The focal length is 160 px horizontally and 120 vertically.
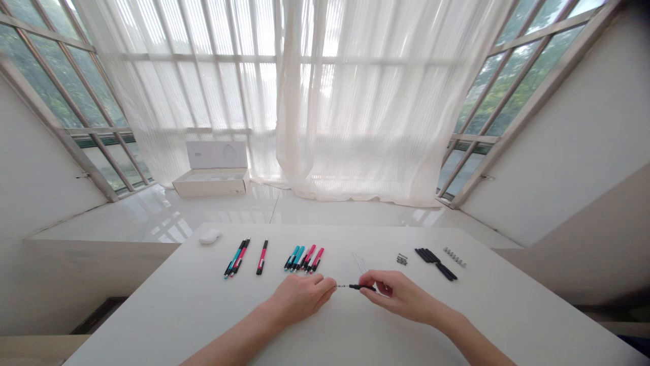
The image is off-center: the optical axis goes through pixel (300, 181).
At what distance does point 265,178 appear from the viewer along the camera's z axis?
108.7cm

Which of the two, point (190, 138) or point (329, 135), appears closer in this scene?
point (329, 135)

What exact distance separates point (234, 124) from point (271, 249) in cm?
89.2

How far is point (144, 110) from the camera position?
822 mm

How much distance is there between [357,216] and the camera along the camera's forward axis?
1.188 m

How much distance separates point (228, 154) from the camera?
0.993 meters

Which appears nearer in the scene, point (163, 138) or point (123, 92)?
point (123, 92)

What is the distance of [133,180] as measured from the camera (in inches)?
36.12

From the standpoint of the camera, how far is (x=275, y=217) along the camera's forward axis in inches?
54.27

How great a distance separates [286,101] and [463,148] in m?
0.919

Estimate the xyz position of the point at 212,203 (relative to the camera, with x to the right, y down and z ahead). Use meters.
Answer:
(-0.744, 0.243, 1.346)

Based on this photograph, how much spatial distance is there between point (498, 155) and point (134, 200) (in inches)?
70.48

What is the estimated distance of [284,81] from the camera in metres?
0.732

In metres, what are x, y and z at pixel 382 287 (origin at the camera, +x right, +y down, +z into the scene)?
(0.166, 0.280, 0.319)

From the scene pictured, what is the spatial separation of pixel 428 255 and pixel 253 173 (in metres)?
1.015

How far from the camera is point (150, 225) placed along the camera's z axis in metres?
1.056

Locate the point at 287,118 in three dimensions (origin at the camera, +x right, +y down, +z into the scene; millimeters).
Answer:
(-64, -429, 802)

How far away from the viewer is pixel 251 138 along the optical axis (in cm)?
96.6

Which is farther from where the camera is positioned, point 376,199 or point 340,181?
point 340,181

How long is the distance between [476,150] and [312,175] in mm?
795

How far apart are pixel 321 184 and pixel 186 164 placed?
0.858 m
